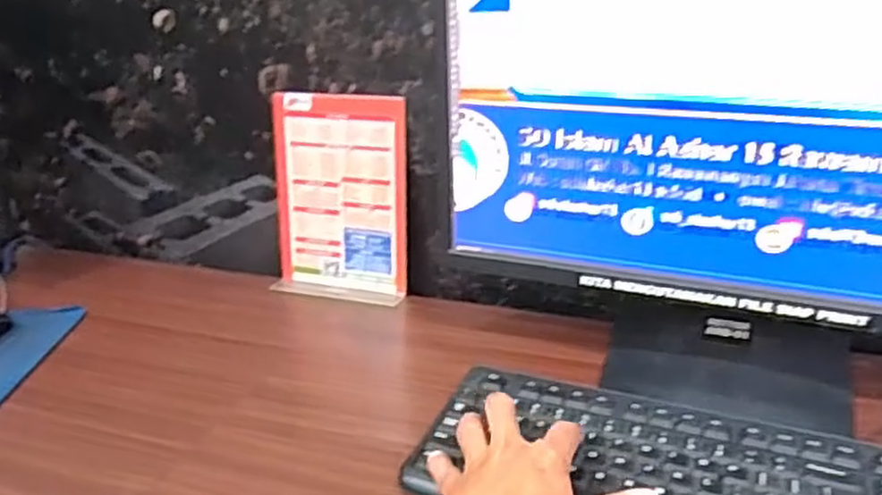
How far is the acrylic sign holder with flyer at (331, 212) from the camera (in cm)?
76.4
